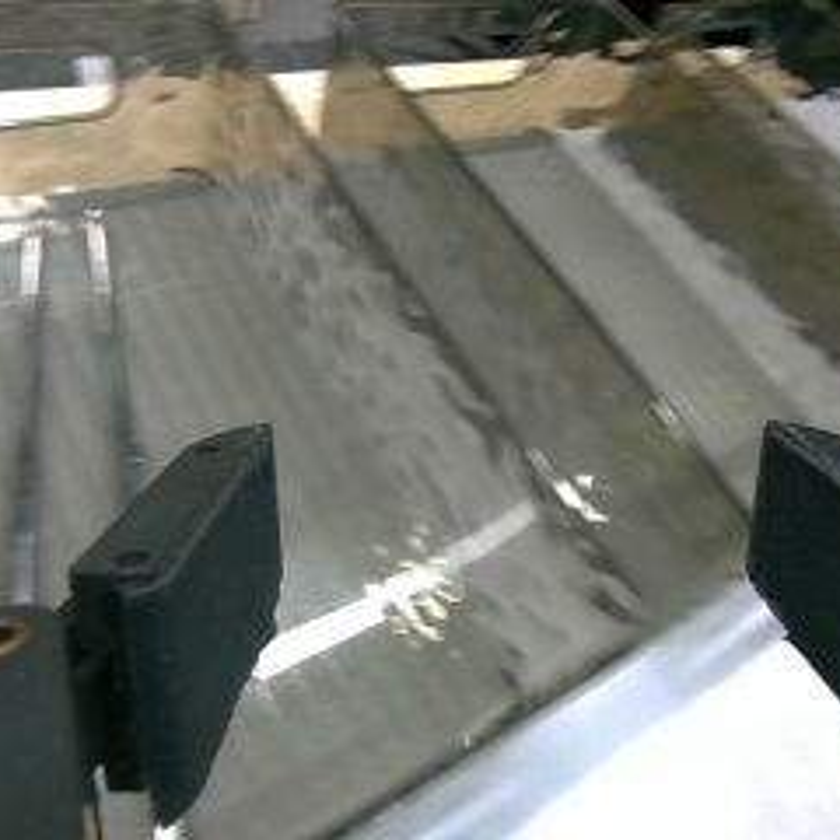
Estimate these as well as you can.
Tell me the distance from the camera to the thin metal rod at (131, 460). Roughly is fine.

Roughly 9 in.

